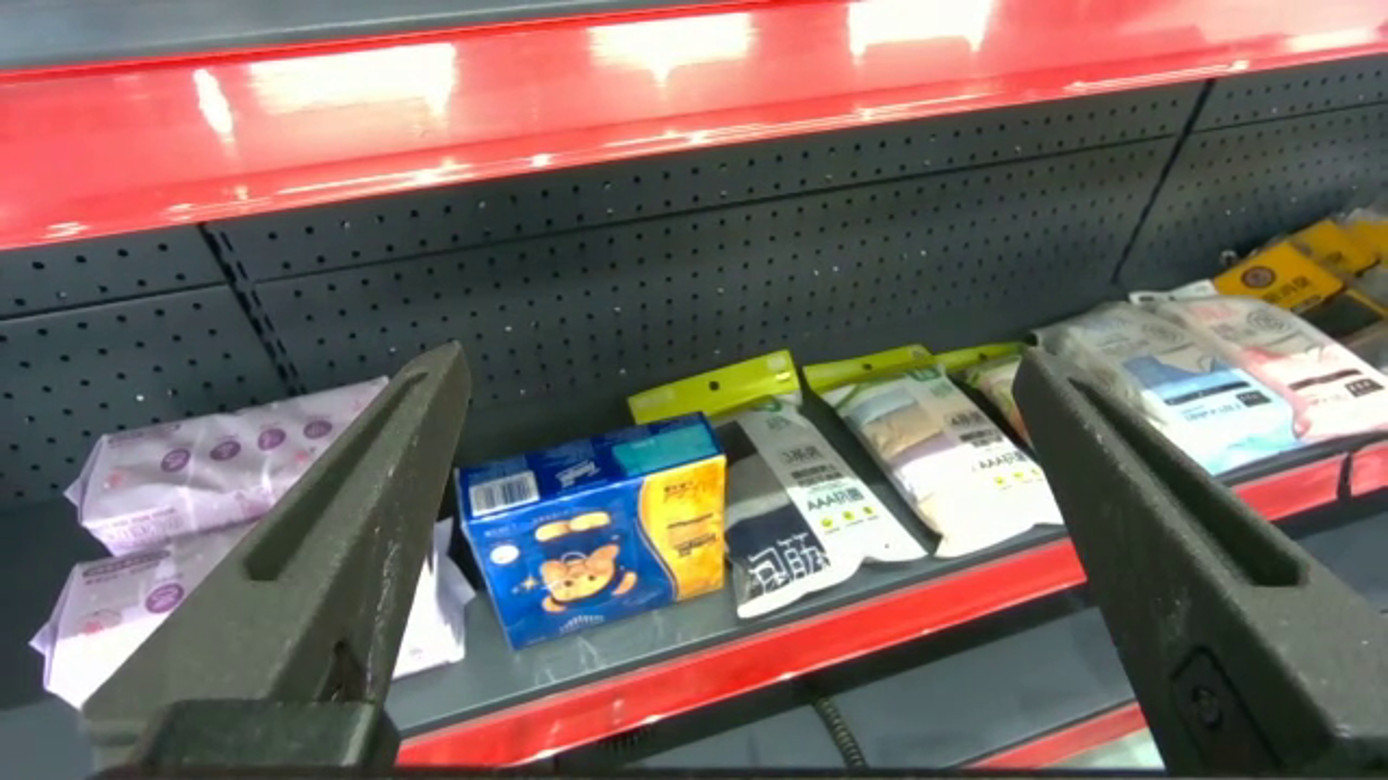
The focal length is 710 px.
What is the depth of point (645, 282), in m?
0.626
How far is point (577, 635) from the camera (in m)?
0.504
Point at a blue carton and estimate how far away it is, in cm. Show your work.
Pixel: (590, 531)
Endpoints: (477, 562), (726, 495)
Span in pixels = √((726 - 477)² + (562 - 495)²) = 258 px
Physical span ≈ 15.9 cm
Depth = focal length · physical span / span in pixels = 710 · 15.9 / 258 = 43.8 cm
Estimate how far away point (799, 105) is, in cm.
22.5
